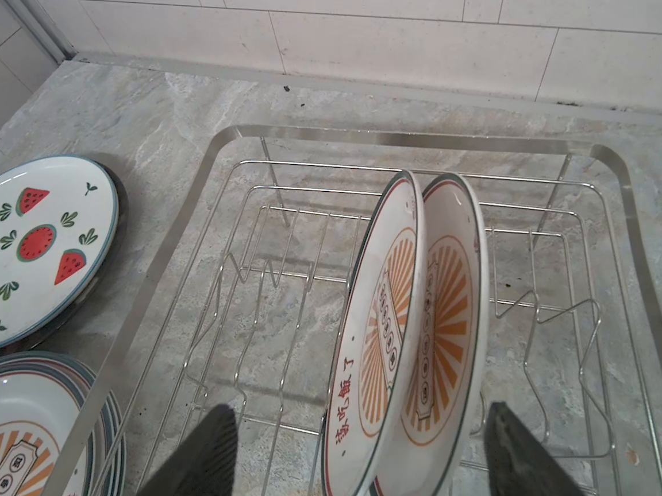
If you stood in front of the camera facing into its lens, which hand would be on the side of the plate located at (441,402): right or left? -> left
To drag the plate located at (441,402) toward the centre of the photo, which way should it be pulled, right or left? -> left
